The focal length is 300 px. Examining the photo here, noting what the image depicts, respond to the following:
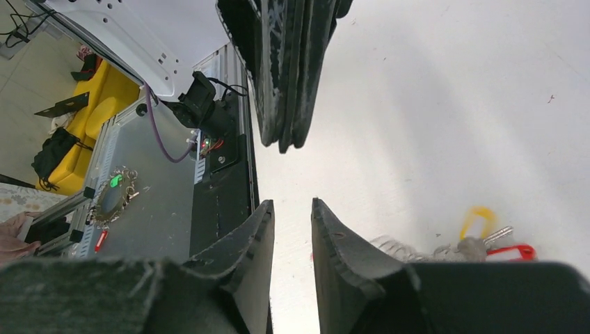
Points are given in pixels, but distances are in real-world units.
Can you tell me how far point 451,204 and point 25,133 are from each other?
119.49 inches

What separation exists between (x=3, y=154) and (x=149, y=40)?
254.6cm

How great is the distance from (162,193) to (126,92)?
2447 millimetres

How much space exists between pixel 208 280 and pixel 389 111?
1.465 feet

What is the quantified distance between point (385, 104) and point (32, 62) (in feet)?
10.646

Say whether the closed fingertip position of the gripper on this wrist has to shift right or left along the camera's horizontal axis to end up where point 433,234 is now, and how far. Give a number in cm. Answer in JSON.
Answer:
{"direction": "right", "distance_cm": 15.9}

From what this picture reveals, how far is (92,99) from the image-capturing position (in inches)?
97.70

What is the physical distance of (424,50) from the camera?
46.7 centimetres

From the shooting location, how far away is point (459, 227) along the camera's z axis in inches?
13.07

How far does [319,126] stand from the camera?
50.6cm

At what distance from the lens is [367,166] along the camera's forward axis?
0.425 m

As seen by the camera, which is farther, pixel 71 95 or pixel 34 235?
pixel 71 95

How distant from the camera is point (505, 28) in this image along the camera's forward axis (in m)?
0.413

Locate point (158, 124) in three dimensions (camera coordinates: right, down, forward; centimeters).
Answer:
(-36.3, -12.1, 79.3)

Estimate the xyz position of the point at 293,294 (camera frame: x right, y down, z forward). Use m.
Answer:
(-0.003, 0.164, 0.394)

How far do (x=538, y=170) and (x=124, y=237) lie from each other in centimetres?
72.3

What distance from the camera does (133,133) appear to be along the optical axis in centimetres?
84.8

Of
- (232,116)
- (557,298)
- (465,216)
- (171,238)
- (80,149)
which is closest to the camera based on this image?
(557,298)

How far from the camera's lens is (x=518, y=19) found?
41.1cm

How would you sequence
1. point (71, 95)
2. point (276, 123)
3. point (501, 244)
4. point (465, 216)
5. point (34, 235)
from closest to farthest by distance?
point (276, 123) < point (501, 244) < point (465, 216) < point (34, 235) < point (71, 95)

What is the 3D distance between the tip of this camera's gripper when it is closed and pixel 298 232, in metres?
0.292

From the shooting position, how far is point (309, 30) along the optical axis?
0.280 ft

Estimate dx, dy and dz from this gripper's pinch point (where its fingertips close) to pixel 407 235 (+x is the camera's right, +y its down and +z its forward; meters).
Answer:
(0.135, 0.061, 0.207)

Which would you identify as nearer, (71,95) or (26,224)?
(26,224)

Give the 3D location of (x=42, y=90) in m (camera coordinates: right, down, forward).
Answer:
(-2.150, -0.676, 2.525)

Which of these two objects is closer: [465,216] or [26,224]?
[465,216]

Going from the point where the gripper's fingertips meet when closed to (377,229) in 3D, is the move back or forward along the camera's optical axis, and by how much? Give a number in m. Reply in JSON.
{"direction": "forward", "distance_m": 0.228}
